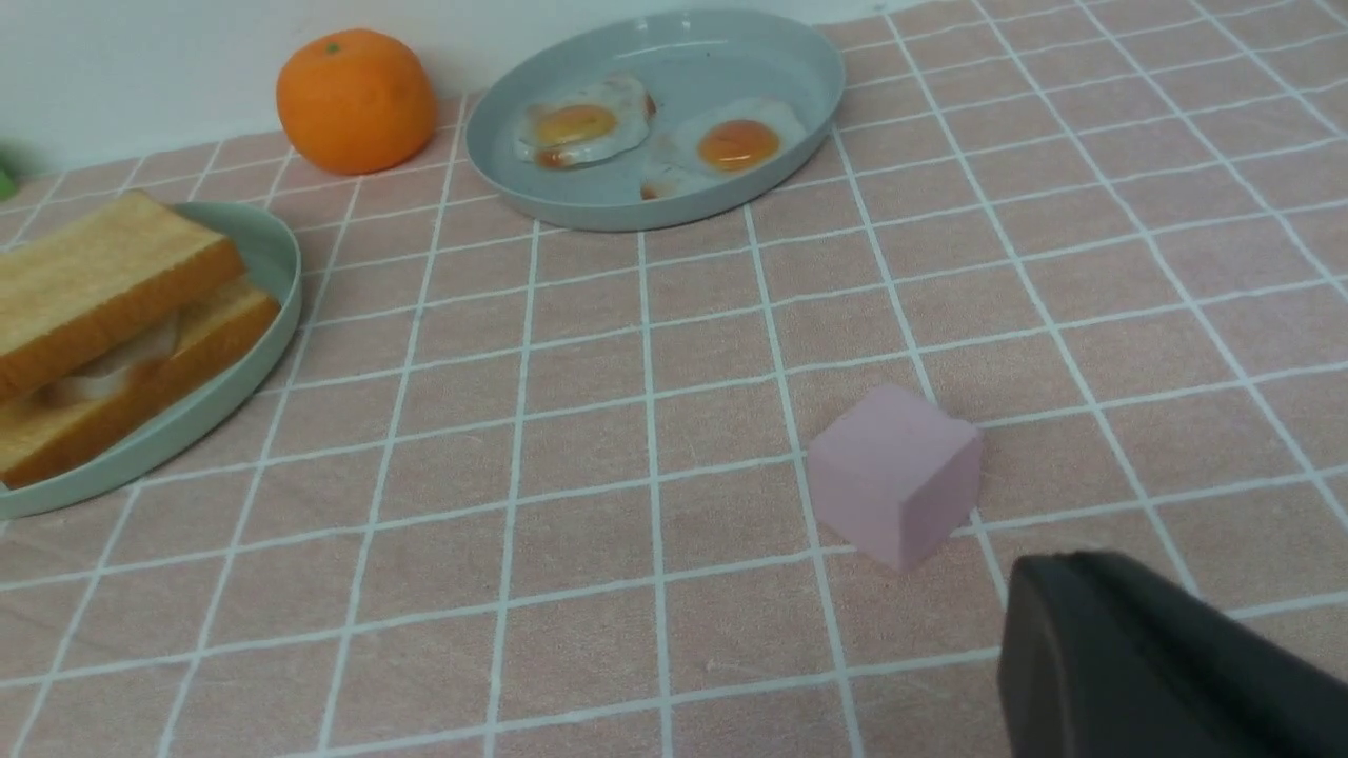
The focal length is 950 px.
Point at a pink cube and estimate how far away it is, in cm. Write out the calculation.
Location: (896, 456)
Endpoints: (831, 425), (963, 521)
Apparent span = √((963 - 831)² + (521 - 425)²) = 163 px
Real span ≈ 4.8 cm
Depth = focal length × real span / apparent span = 950 × 4.8 / 163 = 28.0 cm
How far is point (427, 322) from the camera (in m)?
0.399
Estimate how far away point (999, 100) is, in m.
0.452
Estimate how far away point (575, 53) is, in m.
0.527
